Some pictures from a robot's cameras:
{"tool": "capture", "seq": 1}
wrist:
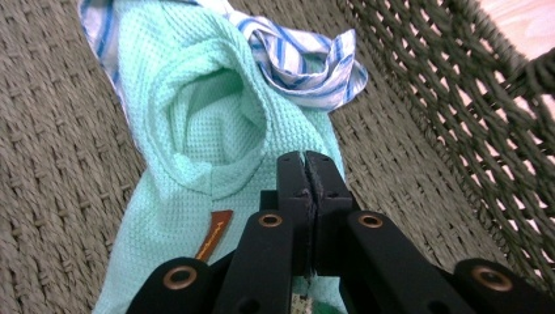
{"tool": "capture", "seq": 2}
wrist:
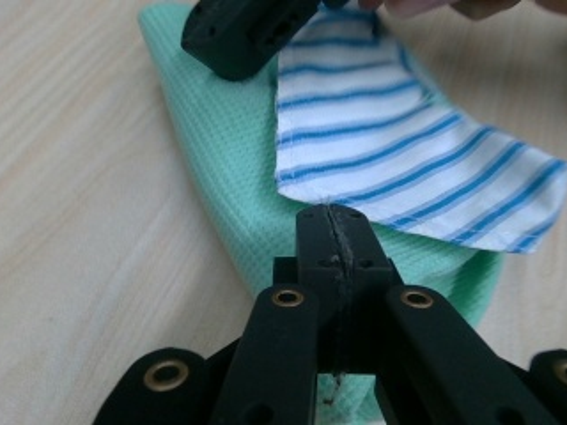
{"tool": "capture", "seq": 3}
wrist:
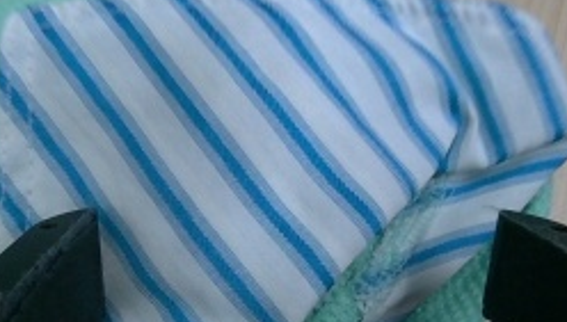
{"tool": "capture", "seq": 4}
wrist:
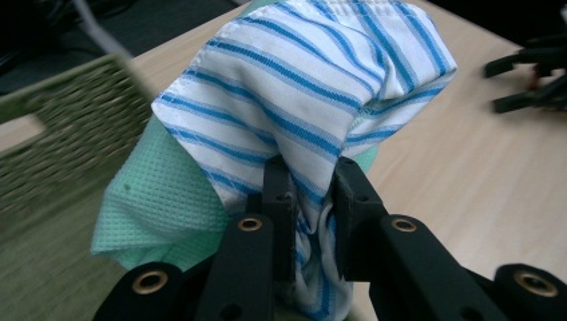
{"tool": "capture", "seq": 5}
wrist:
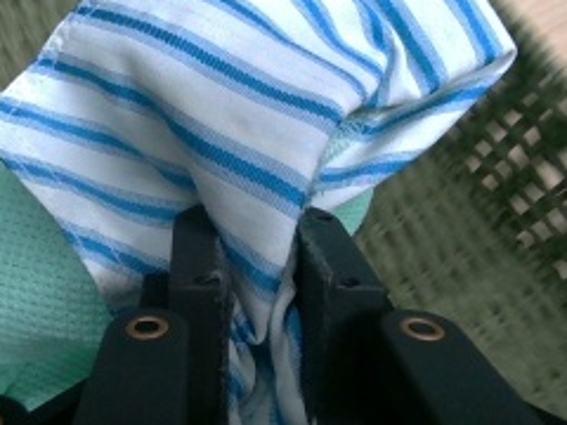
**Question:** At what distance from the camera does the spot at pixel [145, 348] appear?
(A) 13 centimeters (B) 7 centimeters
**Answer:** B

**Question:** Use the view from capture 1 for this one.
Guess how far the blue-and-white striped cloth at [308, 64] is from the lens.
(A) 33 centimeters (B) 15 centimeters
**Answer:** B

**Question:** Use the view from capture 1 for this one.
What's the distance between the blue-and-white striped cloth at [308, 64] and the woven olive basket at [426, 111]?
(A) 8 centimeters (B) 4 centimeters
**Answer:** A

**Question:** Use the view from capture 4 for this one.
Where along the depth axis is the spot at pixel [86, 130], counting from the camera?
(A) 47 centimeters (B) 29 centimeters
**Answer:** B

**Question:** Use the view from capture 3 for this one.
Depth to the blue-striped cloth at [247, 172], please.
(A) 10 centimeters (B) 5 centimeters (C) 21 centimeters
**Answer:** A

